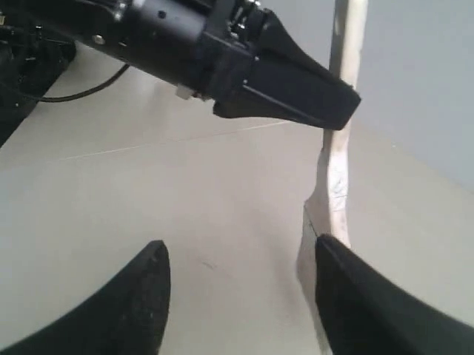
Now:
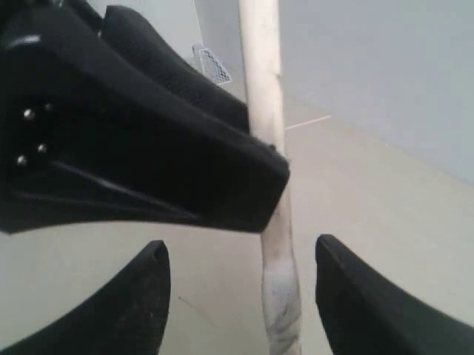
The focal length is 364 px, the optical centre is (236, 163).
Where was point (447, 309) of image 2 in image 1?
[447, 296]
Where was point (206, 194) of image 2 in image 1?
moved
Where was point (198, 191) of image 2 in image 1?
moved
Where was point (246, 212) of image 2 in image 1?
moved
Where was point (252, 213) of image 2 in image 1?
moved
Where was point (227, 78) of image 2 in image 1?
hidden
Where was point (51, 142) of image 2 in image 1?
moved
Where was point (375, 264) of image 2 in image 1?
[384, 252]
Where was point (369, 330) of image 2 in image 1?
on the gripper
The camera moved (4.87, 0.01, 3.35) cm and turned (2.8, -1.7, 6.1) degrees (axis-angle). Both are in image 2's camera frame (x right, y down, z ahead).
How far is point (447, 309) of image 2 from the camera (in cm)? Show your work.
Same point in image 1: (447, 296)
Lens distortion: small
Without the rotation = (447, 296) rotated by (-2.8, 1.7, -6.1) degrees = (480, 294)
Disparity in x = 480 - 447 = 33 px
Pixels from centre = 480 - 236 = 244 px
Depth = (focal length * move right - pixels from centre * move ahead) / disparity = (364 * 4.87 - 244 * 3.35) / 33 = (1772.68 - 817.4) / 33 = 955.28 / 33 = 28.9 cm
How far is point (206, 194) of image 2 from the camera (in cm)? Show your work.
Same point in image 1: it moved, so can't triangulate
Depth by eye ~ 8.4 cm
